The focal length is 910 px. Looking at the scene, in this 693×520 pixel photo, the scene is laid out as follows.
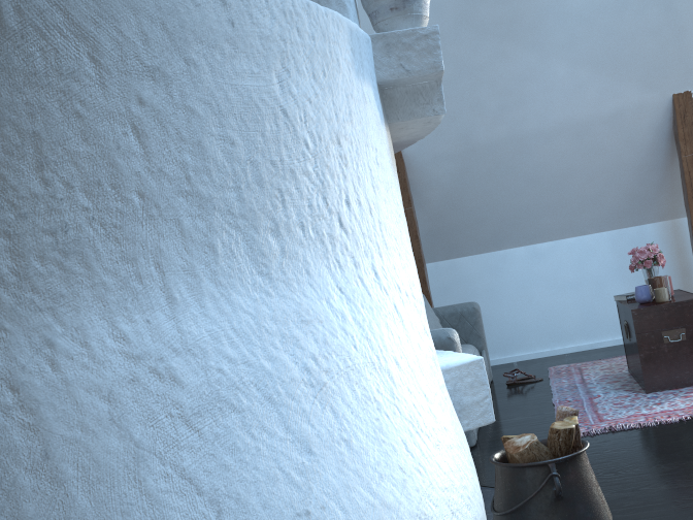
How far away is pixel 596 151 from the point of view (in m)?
6.98

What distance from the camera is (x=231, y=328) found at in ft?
5.41

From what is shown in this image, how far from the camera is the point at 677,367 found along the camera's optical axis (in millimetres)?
5074

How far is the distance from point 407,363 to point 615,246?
5851 mm

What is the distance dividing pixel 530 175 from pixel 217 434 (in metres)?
5.97

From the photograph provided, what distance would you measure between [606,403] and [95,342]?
13.3 feet

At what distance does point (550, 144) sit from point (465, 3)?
1.36m

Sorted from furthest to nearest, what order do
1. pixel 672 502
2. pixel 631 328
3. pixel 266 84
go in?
1. pixel 631 328
2. pixel 672 502
3. pixel 266 84

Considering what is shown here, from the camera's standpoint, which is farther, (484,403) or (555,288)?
(555,288)

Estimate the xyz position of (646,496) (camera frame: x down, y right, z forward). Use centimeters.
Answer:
(85, 107, 319)

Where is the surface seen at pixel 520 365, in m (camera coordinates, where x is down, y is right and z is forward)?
(0.86, 1.41, 7.35)

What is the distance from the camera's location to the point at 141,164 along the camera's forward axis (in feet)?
5.40

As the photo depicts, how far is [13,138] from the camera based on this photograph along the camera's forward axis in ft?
5.01

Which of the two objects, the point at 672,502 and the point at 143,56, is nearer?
the point at 143,56

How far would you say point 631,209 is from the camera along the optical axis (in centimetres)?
733

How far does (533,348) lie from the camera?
763 centimetres

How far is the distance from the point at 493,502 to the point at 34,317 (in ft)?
6.22

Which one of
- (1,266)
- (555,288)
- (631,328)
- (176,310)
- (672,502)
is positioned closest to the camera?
(1,266)

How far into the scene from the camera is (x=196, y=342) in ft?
5.21

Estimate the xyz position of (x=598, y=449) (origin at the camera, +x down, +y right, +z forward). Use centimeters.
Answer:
(85, 113, 403)

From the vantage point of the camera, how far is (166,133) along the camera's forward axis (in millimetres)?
1686

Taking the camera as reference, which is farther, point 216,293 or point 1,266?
point 216,293

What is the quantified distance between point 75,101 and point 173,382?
1.65ft
